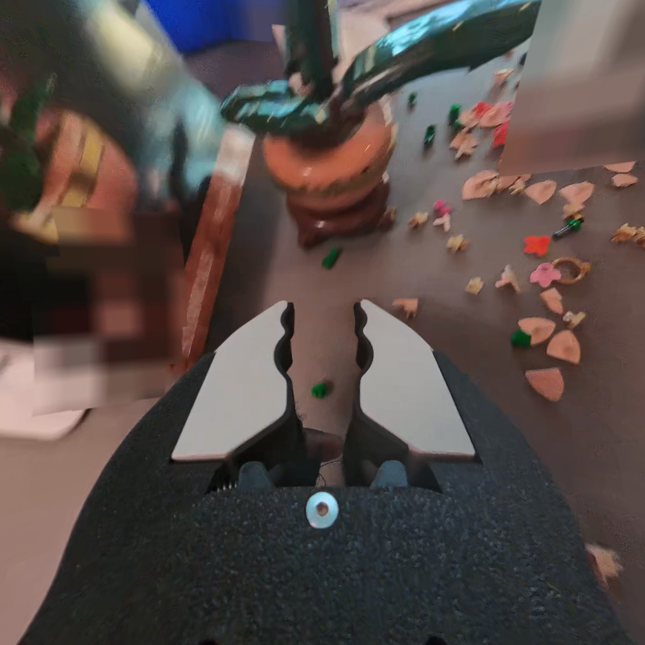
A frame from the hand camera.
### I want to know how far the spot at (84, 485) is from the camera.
0.194 metres.

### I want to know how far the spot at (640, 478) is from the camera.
0.138 metres.

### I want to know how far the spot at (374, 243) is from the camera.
0.210 metres.

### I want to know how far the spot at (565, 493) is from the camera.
0.142 metres.

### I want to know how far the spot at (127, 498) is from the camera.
0.056 metres.

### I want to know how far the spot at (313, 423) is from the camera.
0.178 metres.

